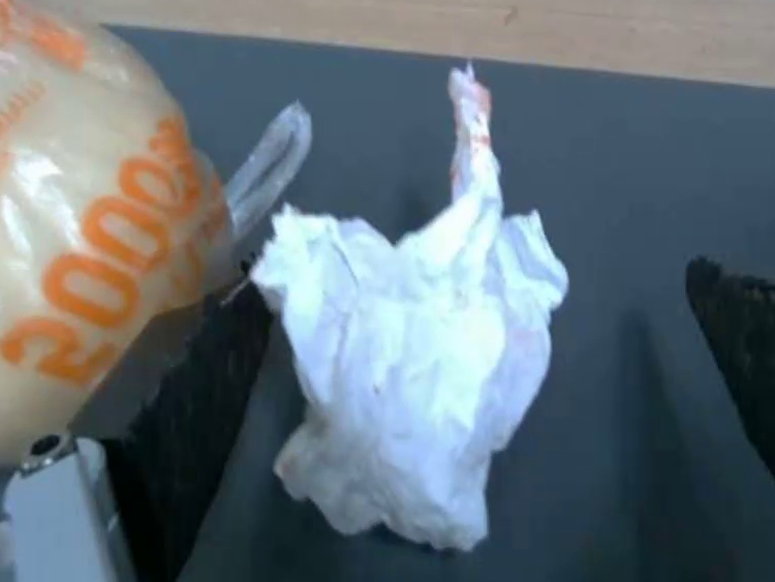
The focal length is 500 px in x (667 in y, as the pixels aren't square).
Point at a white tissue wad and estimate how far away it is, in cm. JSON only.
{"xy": [413, 370], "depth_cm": 9.4}
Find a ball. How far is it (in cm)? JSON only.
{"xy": [62, 244], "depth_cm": 9.2}
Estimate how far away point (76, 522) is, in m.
0.06
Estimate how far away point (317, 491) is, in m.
0.10
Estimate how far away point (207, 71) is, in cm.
19.1
